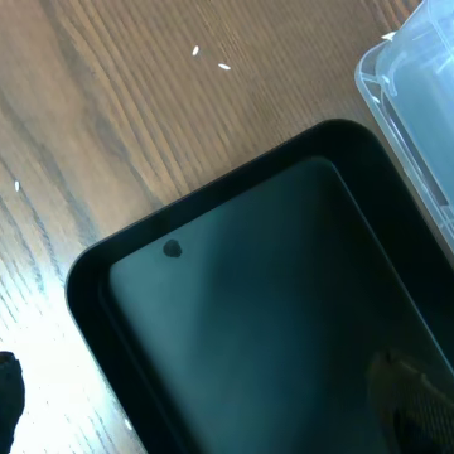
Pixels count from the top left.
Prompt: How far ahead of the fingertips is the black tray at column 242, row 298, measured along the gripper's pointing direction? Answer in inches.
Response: 5.4 in

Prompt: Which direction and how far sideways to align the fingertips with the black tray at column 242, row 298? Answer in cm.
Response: 3.1 cm to the right

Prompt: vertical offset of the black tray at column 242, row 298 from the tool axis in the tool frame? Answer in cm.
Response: 7.7 cm down

